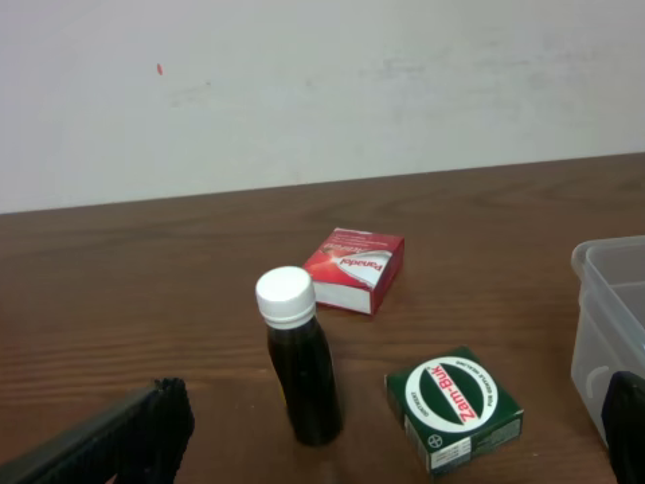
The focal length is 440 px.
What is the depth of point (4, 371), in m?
0.341
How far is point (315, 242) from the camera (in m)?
0.480
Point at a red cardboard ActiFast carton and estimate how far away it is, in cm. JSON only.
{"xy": [354, 264], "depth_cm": 37.6}
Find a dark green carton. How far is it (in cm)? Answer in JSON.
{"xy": [458, 414], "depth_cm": 25.0}
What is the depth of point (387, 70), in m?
0.540
